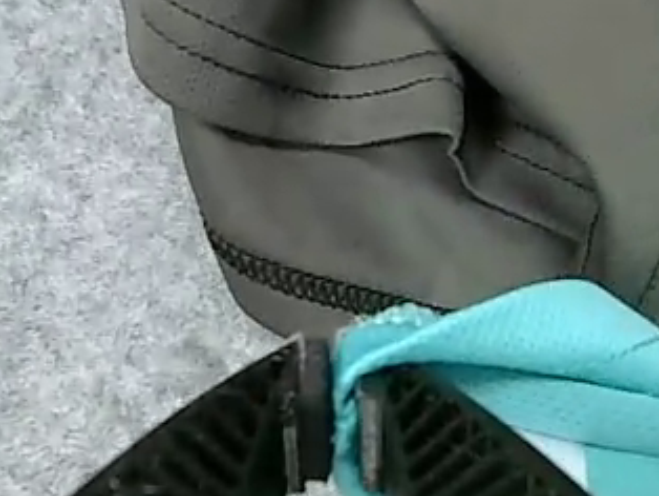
Q: Need to know the nearer one: point (1, 9) or point (481, 28).
A: point (481, 28)
Q: Please tell me the depth of point (462, 255) as seen from the camera. I need it in millimeters. A rough figure will do.
A: 197 mm
Q: Given point (538, 476) and point (362, 387), return the one closer to the camera.
A: point (538, 476)
